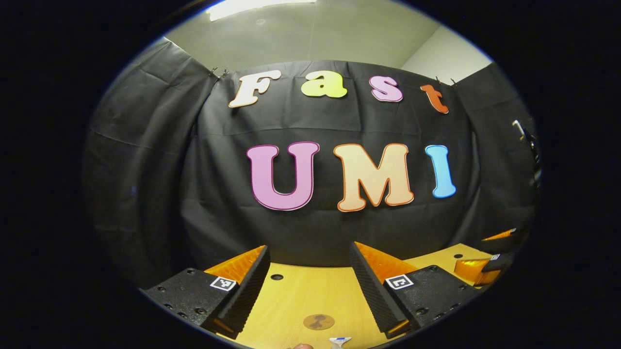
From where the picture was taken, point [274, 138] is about 26 in away.
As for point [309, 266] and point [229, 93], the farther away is point [229, 93].
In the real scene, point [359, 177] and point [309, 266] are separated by 19 in, point to point.
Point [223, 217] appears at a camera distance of 24 in.
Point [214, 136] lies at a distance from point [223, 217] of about 18 in.
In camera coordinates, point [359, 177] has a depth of 24 in.
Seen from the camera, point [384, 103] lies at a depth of 26 in.
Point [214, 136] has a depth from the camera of 26 in.
